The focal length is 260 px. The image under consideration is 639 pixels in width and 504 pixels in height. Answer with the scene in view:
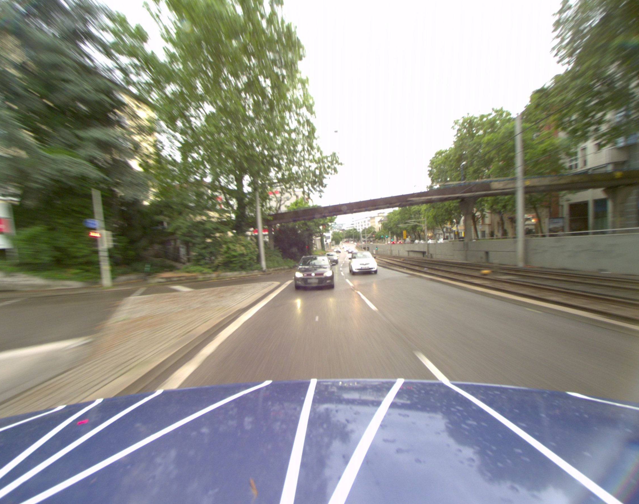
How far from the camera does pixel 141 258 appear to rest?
22.5m

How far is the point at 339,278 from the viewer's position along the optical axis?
16344 mm

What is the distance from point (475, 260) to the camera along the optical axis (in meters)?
23.4

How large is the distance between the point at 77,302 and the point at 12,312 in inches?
68.5

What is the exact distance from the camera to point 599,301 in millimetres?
7947

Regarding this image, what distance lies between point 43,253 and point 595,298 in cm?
2264

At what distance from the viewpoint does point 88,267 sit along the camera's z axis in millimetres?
14310

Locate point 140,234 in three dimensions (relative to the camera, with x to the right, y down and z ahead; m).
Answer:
(-12.59, -1.20, 17.73)

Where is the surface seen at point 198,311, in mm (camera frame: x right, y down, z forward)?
(-3268, 1610, 6878)

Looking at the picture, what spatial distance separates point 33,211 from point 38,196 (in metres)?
1.74

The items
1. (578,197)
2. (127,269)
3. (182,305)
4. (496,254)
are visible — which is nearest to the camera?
(182,305)

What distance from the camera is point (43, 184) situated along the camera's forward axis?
12094mm

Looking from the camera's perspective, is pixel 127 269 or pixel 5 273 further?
pixel 127 269

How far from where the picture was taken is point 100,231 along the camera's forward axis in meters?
14.9

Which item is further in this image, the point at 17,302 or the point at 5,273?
the point at 5,273

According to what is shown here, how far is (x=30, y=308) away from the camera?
8.93 m

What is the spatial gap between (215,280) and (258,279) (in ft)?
8.88

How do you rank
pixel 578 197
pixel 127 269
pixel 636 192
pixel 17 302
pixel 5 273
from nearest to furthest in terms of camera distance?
pixel 17 302 < pixel 5 273 < pixel 127 269 < pixel 636 192 < pixel 578 197

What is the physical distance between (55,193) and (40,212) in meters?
1.45

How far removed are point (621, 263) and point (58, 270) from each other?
2720 centimetres

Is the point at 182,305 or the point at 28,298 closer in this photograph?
the point at 182,305

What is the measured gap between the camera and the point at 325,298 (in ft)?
30.3

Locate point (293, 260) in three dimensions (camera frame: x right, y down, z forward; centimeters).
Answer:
(-264, 86, 2607)
